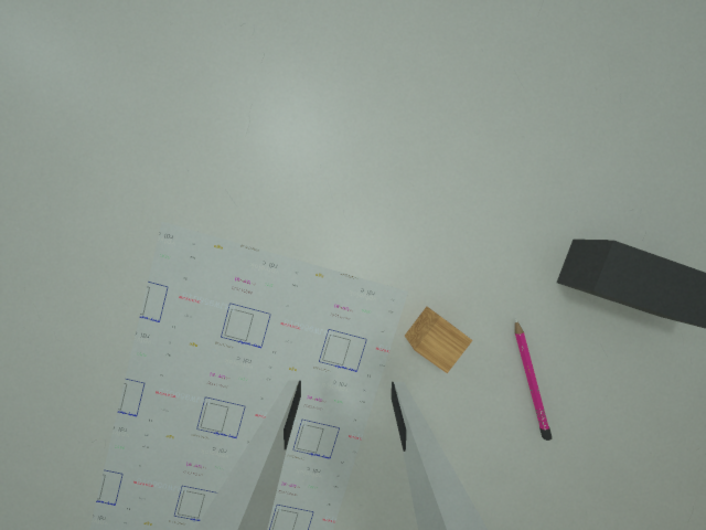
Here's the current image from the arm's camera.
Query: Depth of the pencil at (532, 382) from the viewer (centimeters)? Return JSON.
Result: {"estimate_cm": 26.1}
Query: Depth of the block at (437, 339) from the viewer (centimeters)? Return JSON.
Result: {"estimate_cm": 22.4}
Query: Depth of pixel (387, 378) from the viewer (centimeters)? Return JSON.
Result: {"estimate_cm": 26.0}
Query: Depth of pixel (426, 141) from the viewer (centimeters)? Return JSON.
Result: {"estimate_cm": 23.9}
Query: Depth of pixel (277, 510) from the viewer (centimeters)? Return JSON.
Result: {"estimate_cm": 26.6}
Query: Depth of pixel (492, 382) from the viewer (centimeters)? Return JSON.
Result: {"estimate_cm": 26.7}
